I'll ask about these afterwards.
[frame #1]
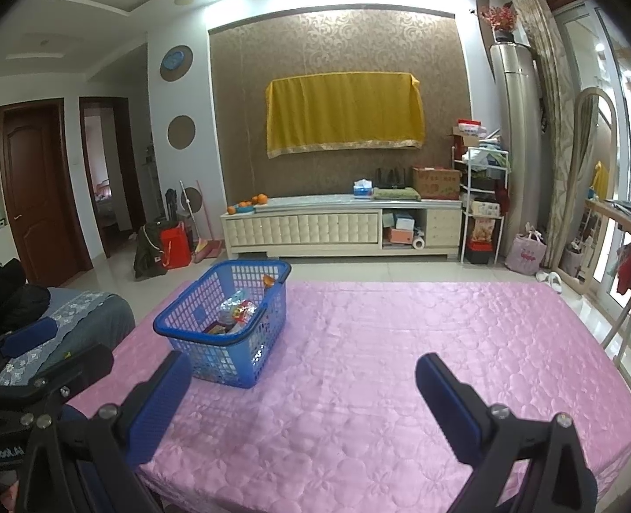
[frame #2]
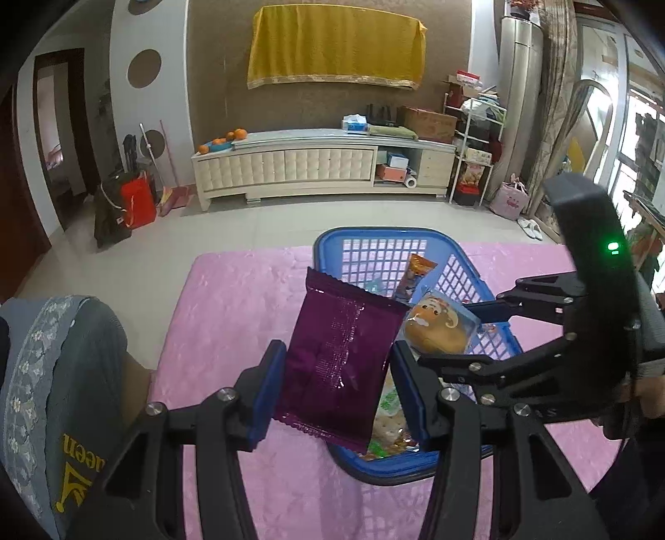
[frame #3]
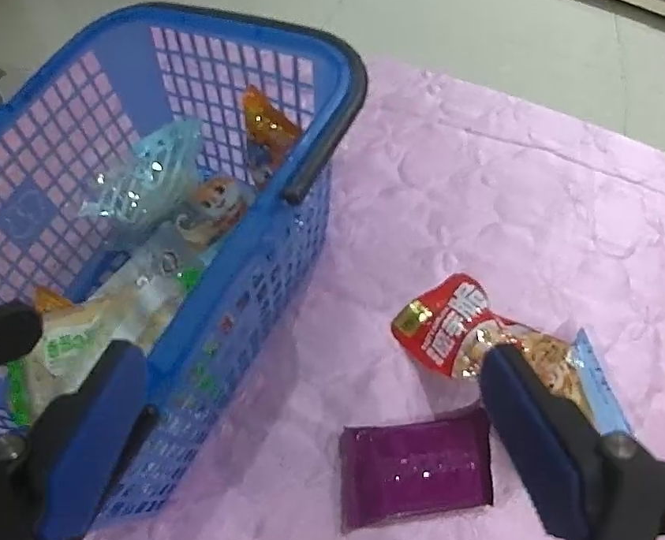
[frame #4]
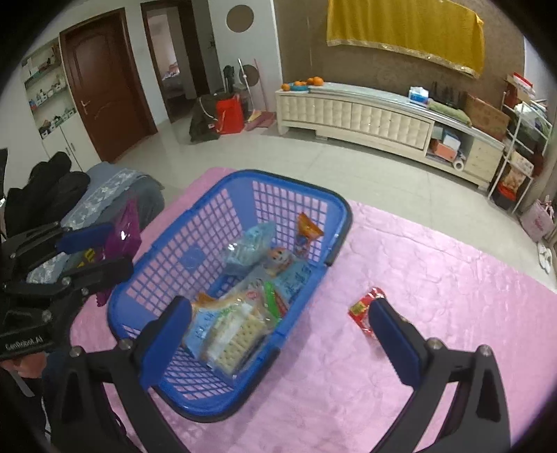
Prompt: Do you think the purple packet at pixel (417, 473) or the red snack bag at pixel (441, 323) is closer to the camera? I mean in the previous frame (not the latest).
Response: purple packet

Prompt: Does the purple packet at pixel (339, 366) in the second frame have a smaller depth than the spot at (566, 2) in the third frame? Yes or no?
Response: Yes.

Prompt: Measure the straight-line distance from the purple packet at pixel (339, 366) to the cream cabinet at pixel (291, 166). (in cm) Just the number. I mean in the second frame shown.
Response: 148

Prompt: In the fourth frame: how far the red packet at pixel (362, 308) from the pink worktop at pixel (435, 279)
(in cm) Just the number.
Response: 15

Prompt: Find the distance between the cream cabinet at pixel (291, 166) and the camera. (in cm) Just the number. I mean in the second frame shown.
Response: 139

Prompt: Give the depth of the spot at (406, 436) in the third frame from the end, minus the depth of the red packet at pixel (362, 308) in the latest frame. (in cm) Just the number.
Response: -4

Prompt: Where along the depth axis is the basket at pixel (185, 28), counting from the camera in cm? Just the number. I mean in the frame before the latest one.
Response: 23

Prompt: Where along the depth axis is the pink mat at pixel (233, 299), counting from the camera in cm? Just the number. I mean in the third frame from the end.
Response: 37

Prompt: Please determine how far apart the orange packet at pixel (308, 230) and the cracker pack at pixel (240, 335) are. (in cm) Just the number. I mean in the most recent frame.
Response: 14

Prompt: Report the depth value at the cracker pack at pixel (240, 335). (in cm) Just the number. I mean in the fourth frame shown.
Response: 22

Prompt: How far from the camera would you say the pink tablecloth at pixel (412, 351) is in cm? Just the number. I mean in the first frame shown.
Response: 45

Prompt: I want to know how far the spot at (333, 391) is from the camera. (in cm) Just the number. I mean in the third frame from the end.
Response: 10

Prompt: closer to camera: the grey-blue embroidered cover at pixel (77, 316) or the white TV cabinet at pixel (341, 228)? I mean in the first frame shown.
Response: grey-blue embroidered cover

